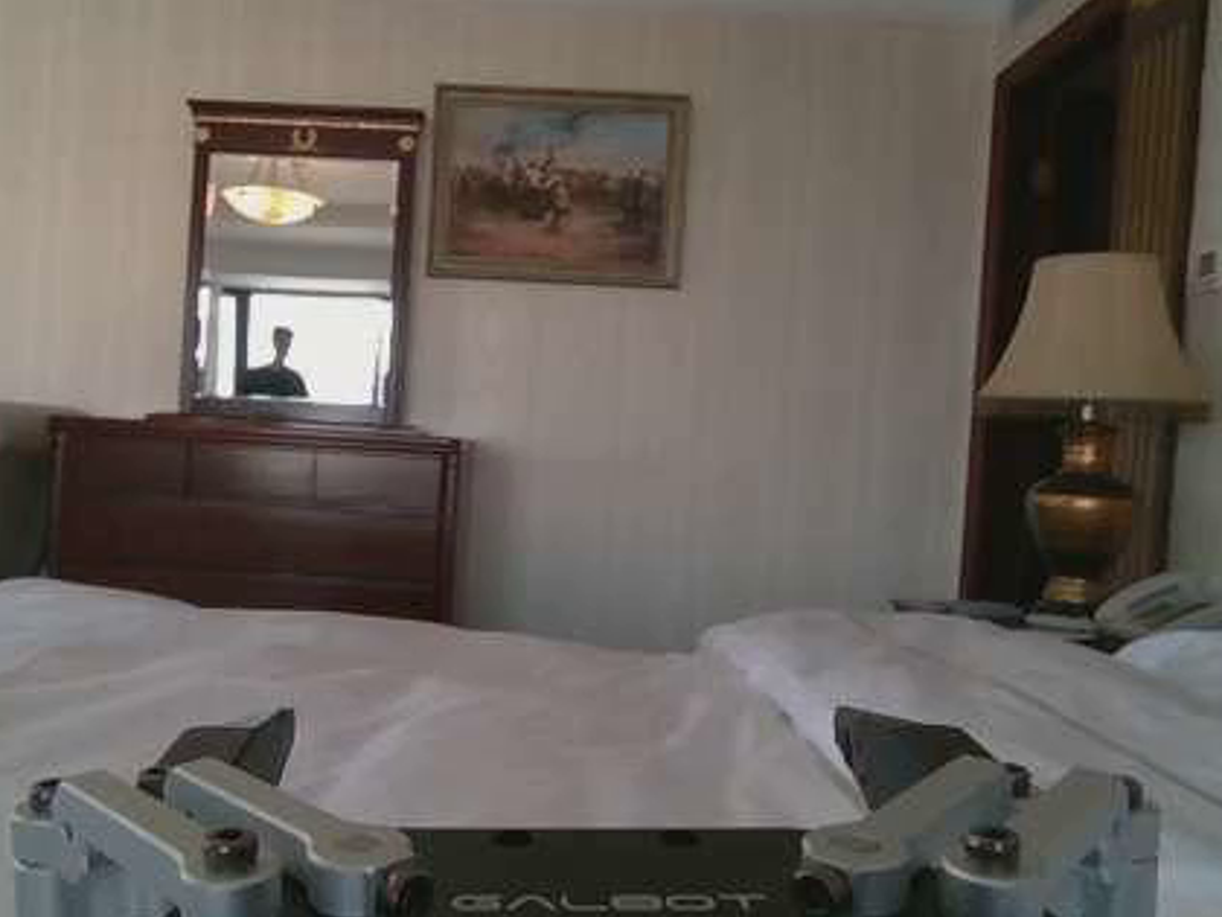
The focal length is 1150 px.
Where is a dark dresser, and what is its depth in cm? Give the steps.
Location: (208, 510)
Edge pixels: (54, 498), (454, 527)
Size in pixels = √((454 − 54)² + (527 − 498)²) = 401 px
Real size ≈ 111.1 cm
Distance = focal length × real size ÷ size in pixels = 1150 × 111.1 ÷ 401 = 318.6 cm
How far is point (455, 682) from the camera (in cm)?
121.3
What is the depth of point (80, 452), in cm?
314.2
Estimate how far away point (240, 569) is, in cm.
313.2
